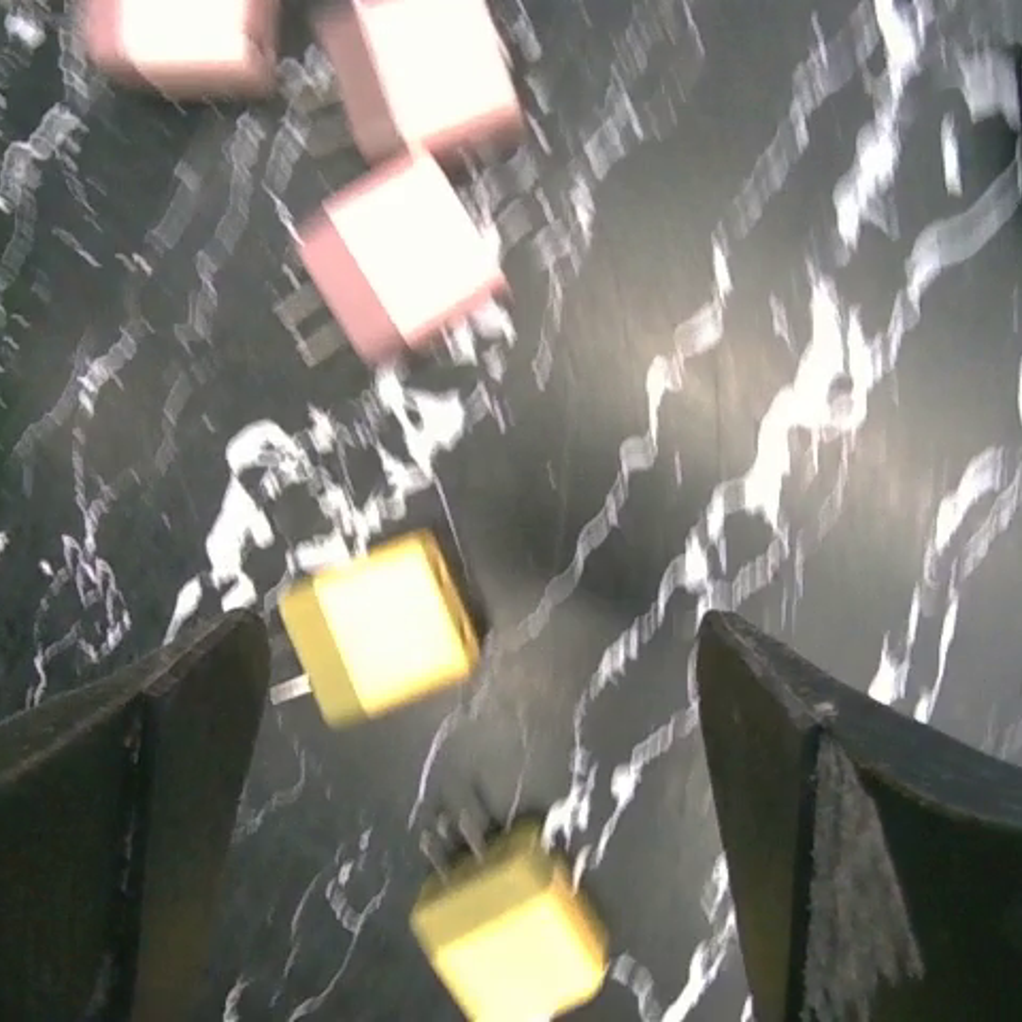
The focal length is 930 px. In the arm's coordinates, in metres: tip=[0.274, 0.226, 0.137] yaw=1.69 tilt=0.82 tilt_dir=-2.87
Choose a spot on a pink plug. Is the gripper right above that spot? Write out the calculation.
Pink plug: at (188, 47)
Where the gripper would land: (562, 552)
Offset right in the picture ~ -0.098 m
Offset up in the picture ~ 0.140 m
Picture right, in the arm's axes = (cos(yaw), sin(yaw)) = (cos(1.69), sin(1.69)) = (-0.119, 0.993)
Picture up, in the arm's axes = (-sin(yaw), cos(yaw)) = (-0.993, -0.119)
Move = offset right * picture right + offset up * picture up = -0.098 * (-0.119, 0.993) + 0.140 * (-0.993, -0.119) = (-0.127, -0.114) m
Goal = tip + move = (0.274, 0.226) + (-0.127, -0.114) = (0.147, 0.112) m
Distance to move = sqrt((-0.127)**2 + (-0.114)**2) = 0.171 m
Lined up (within 0.02 m)? 0.171 >= 0.02, so no
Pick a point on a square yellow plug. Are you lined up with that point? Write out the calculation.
Square yellow plug: at (375, 618)
Where the gripper would land: (562, 552)
Offset right in the picture ~ -0.049 m
Offset up in the picture ~ -0.016 m
Picture right, in the arm's axes = (cos(yaw), sin(yaw)) = (cos(1.69), sin(1.69)) = (-0.119, 0.993)
Picture up, in the arm's axes = (-sin(yaw), cos(yaw)) = (-0.993, -0.119)
Move = offset right * picture right + offset up * picture up = -0.049 * (-0.119, 0.993) + (-0.016) * (-0.993, -0.119) = (0.022, -0.047) m
Goal = tip + move = (0.274, 0.226) + (0.022, -0.047) = (0.296, 0.179) m
Distance to move = sqrt(0.022**2 + (-0.047)**2) = 0.052 m
Lined up (within 0.02 m)? 0.052 >= 0.02, so no
